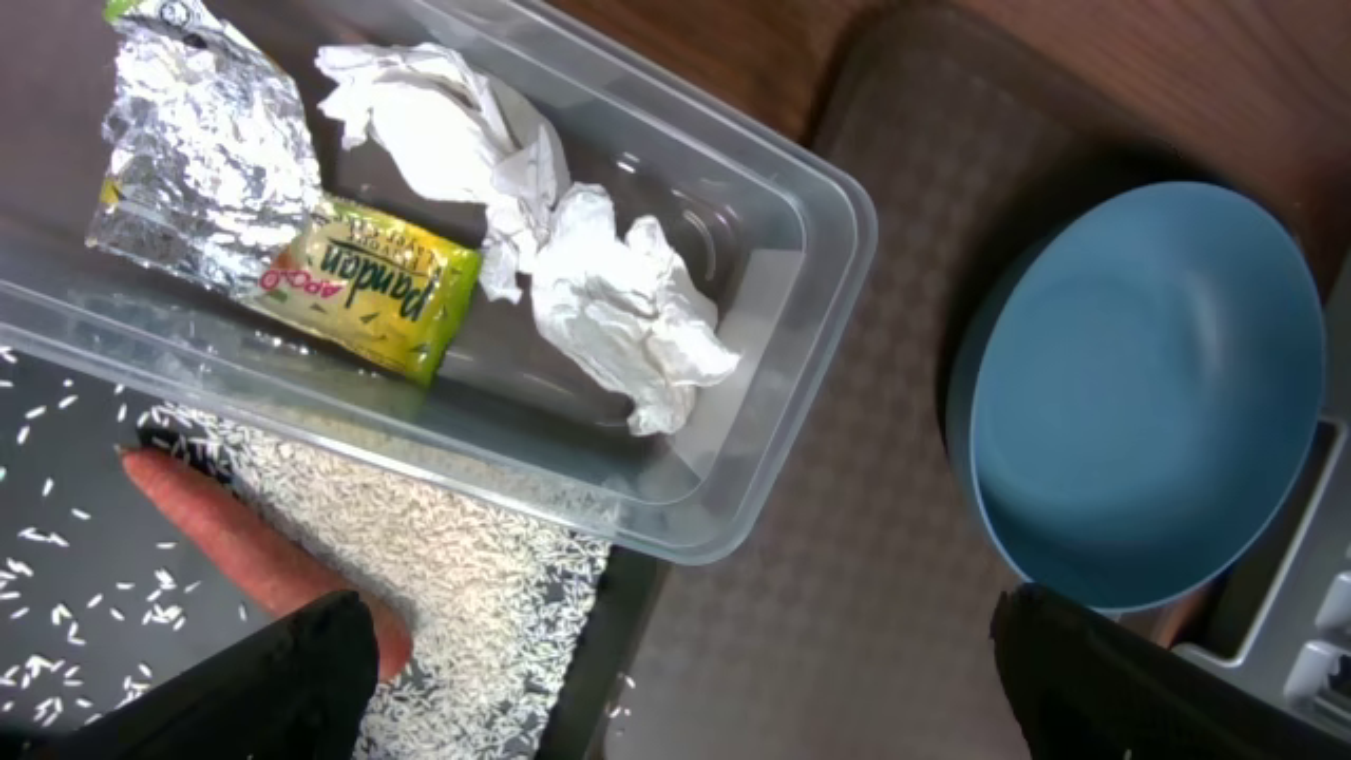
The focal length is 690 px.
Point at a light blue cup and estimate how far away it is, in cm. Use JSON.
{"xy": [1136, 389], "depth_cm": 36.5}
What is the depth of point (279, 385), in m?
0.207
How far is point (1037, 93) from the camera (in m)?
0.322
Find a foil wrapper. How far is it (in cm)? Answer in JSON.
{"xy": [207, 197], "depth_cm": 23.9}
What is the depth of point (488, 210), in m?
0.254
